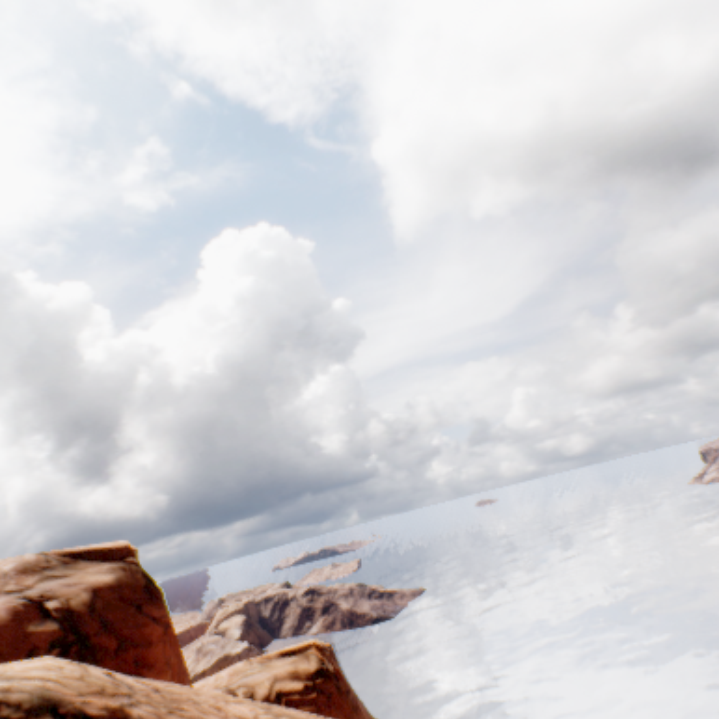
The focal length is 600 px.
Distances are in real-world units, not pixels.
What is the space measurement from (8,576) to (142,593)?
3964 millimetres

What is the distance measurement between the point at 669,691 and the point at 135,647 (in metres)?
63.8

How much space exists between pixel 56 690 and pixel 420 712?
242ft

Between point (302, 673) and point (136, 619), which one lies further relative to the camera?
point (302, 673)

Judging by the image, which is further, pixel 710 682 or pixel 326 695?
pixel 710 682

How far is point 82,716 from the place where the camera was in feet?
31.5

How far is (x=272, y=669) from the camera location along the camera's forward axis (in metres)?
33.9

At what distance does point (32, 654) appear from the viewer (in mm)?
14060

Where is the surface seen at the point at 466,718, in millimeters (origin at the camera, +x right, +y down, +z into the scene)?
(12258, 41545, 66649)

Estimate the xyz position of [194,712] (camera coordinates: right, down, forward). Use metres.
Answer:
(-3.43, 7.42, 12.11)

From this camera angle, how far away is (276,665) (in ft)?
113

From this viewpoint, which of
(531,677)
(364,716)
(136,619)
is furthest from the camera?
(531,677)

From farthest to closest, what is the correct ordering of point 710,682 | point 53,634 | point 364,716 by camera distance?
point 710,682, point 364,716, point 53,634

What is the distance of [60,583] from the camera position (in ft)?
58.1

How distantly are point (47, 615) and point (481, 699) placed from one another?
6936cm

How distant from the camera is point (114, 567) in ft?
64.9

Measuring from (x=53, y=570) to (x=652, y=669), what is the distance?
70.8m

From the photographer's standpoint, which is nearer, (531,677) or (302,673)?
(302,673)

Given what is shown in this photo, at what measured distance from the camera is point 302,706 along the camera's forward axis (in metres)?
30.7

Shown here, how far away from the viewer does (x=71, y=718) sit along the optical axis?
31.0 ft

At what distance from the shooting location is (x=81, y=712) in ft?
31.7

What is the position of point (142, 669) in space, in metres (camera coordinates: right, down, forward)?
(-6.28, 9.10, 16.93)

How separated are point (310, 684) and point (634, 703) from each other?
44704 mm
